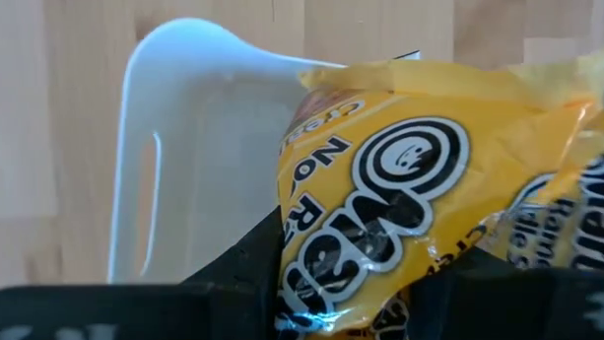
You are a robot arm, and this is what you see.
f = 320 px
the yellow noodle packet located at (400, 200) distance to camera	68 millimetres
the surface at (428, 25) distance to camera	196 millimetres
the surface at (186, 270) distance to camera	188 millimetres
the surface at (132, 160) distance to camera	181 millimetres
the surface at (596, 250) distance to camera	86 millimetres
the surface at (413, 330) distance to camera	78 millimetres
